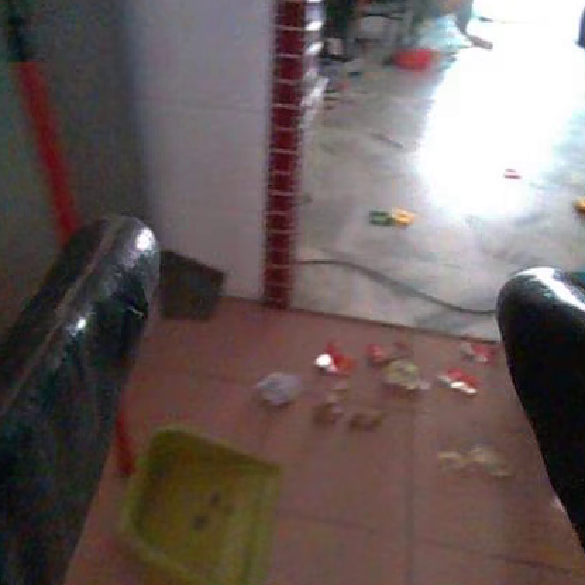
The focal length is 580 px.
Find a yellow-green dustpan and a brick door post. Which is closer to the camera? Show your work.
Yellow-green dustpan: pixel (202, 516), depth ≈ 92.7 cm
Brick door post: pixel (293, 105), depth ≈ 112.6 cm
Depths: 92.7 < 112.6
Answer: yellow-green dustpan
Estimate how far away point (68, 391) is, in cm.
6.7
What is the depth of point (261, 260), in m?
1.346
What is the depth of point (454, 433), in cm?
109.9
